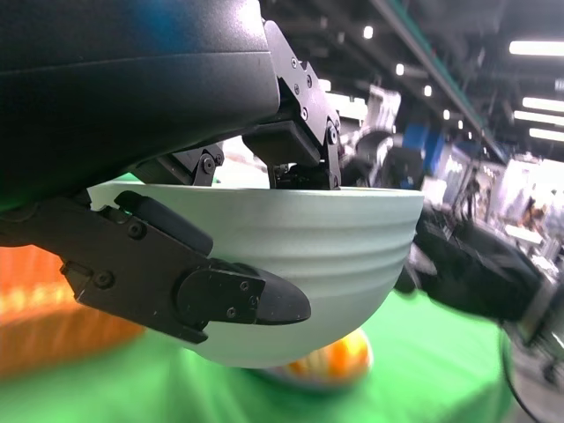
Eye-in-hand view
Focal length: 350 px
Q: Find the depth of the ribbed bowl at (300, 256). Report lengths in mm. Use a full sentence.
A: The range from the camera to the ribbed bowl at (300, 256) is 146 millimetres.
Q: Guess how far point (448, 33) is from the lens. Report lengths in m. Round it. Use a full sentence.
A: Along the camera's viewing axis, point (448, 33) is 4.72 metres out.
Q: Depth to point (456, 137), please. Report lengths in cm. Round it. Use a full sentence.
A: The camera is separated from point (456, 137) by 609 centimetres.
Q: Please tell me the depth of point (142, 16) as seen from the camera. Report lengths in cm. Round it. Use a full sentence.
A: Point (142, 16) lies at roughly 7 centimetres from the camera.
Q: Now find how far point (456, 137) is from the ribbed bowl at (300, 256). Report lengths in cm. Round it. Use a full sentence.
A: Going straight from the ribbed bowl at (300, 256) to point (456, 137) covers 678 centimetres.
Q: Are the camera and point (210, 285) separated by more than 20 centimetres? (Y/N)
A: N.
